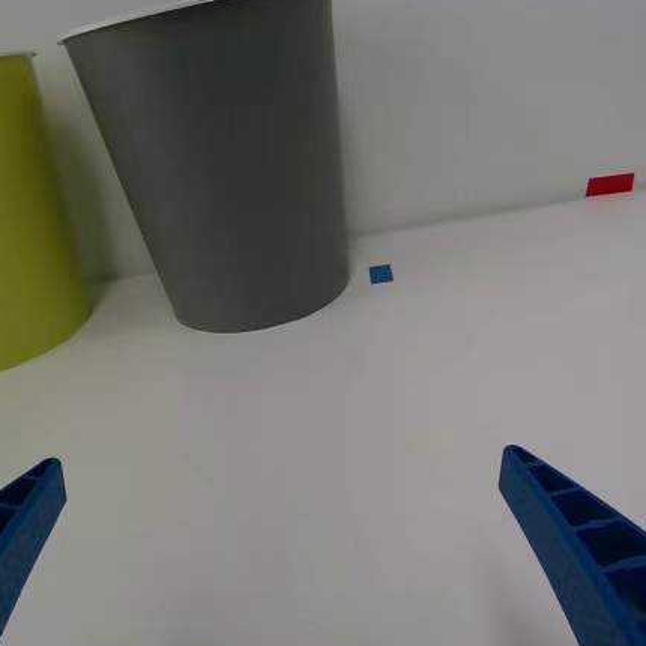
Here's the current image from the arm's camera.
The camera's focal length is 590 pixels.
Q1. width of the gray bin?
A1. About 164 millimetres across.

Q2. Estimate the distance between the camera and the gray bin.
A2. Close to 391 millimetres.

